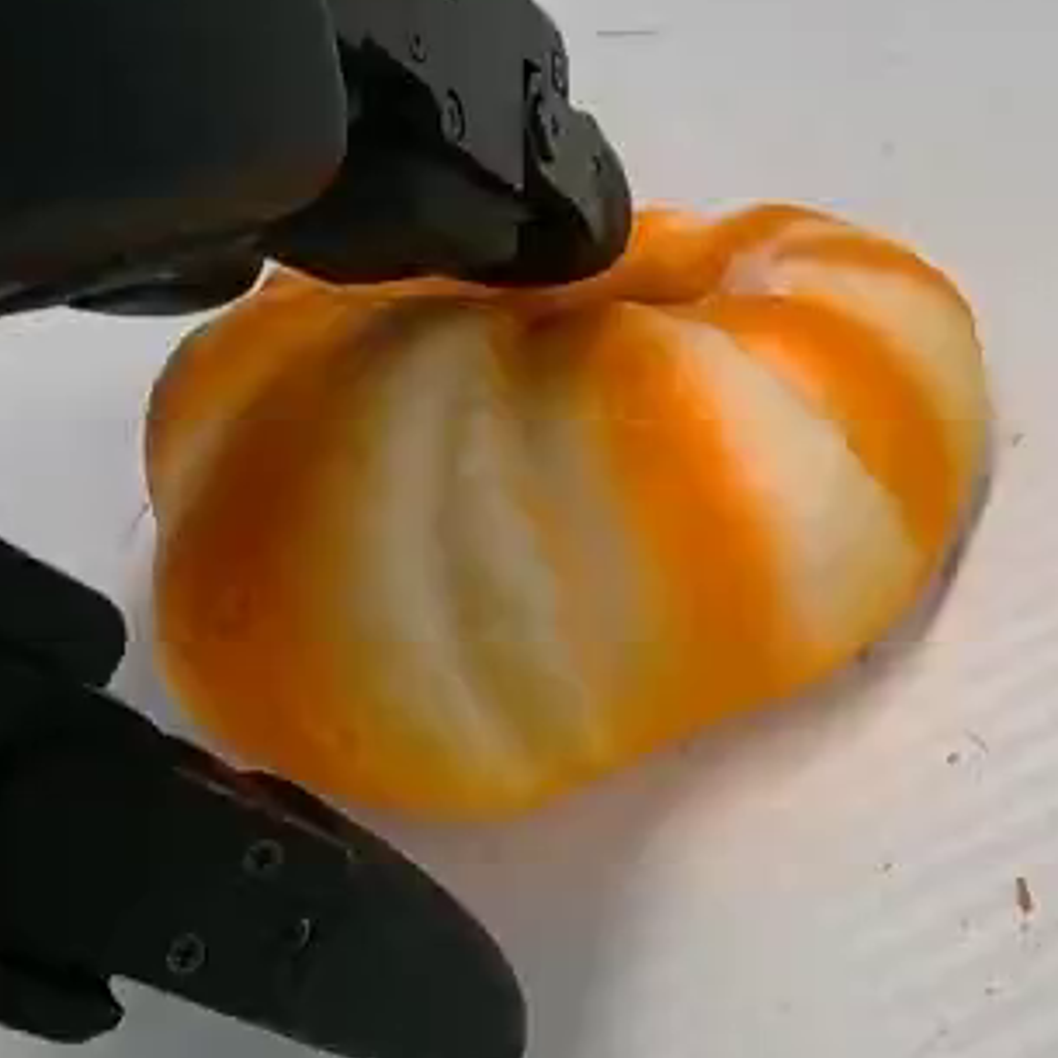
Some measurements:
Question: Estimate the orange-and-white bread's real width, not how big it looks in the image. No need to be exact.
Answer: I'd estimate 6 cm.

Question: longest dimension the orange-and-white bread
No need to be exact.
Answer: Looks like 10 cm.

